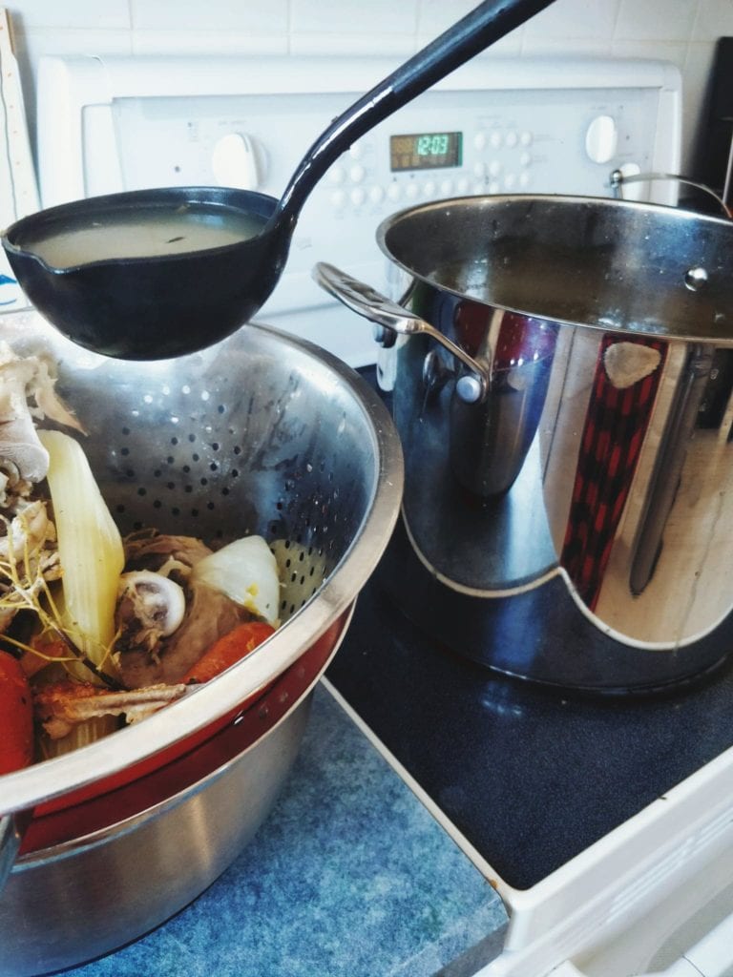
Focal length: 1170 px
the carrot chunk near column 229, row 651 camera depth ... 0.51 m
measured distance the spot at pixel column 628, row 723 to the carrot chunk near column 229, row 651 ... 0.21 m
the onion piece near column 243, row 575 to the chicken bone near column 95, row 703 depth separation ... 0.08 m
camera distance difference the spot at pixel column 234, row 109 vs the spot at pixel column 465, row 446 ... 0.13 m
3D distance between the spot at pixel column 668, row 368 and the chicken bone near column 95, row 703 ... 0.27 m
